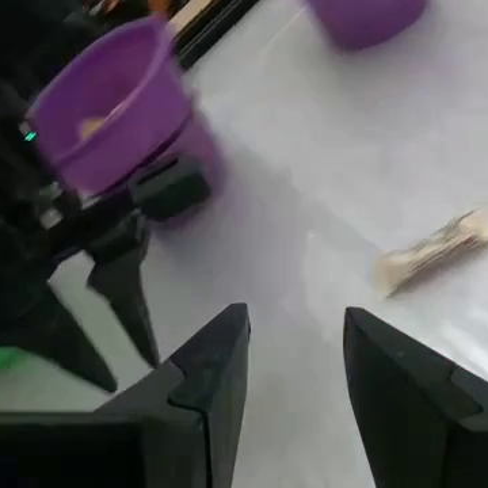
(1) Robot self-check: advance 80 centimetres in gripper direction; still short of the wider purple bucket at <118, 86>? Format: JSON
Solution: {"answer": false}
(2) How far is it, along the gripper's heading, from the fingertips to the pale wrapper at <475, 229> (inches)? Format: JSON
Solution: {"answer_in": 6.4}
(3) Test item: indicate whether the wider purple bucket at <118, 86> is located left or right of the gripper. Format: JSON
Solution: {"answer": "left"}
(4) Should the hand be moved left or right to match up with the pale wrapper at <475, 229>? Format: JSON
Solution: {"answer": "right"}
